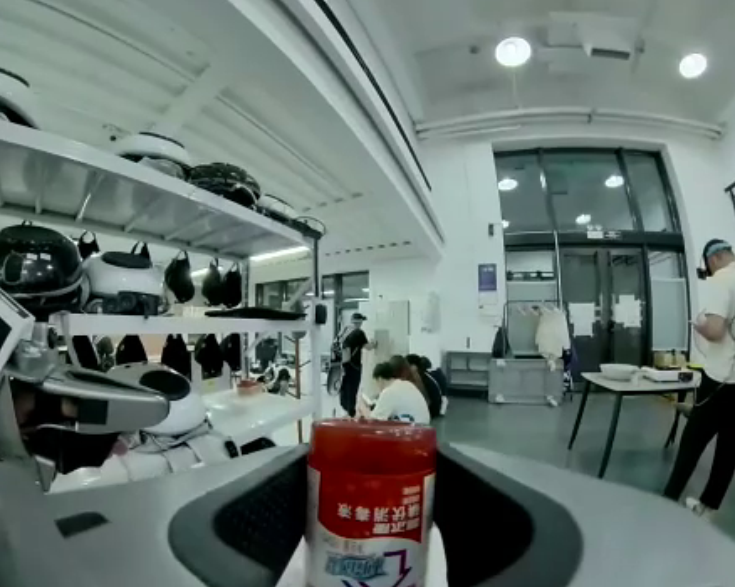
> Depth-wise, which is further back, the point at (x=338, y=304) or the point at (x=492, y=296)? Return JSON.
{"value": "point at (x=338, y=304)"}
> what is distance between the point at (x=458, y=413) and the point at (x=438, y=344)
(in m) Return JSON.
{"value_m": 1.27}
> How far do you reckon the point at (x=522, y=349) is from the point at (x=492, y=296)? (in m) Return JSON.
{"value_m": 1.00}
> What's the depth to the point at (x=458, y=413)? (in m) Return JSON.
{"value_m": 2.95}
> Which is further into the scene, the point at (x=197, y=227) or the point at (x=522, y=349)? Return JSON.
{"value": "point at (x=522, y=349)"}
> Is the point at (x=584, y=438) or the point at (x=438, y=344) the nearer one? Return JSON.
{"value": "point at (x=584, y=438)"}
> Please determine how far apart the point at (x=338, y=304) and the point at (x=584, y=438) are. (in m) Return JSON.
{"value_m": 4.59}
